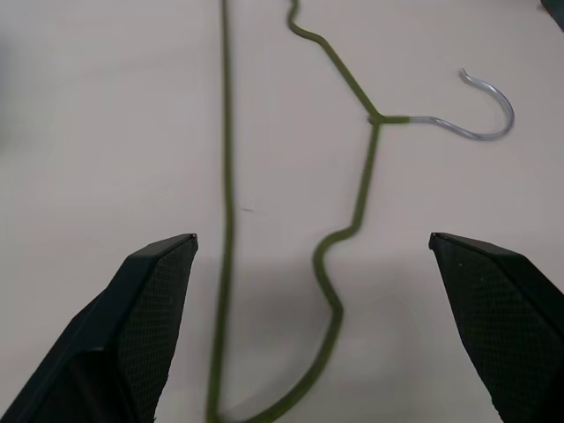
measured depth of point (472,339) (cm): 8.0
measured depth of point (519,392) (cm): 6.5
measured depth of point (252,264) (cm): 13.8
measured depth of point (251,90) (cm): 18.8
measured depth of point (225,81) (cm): 18.9
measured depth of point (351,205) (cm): 15.7
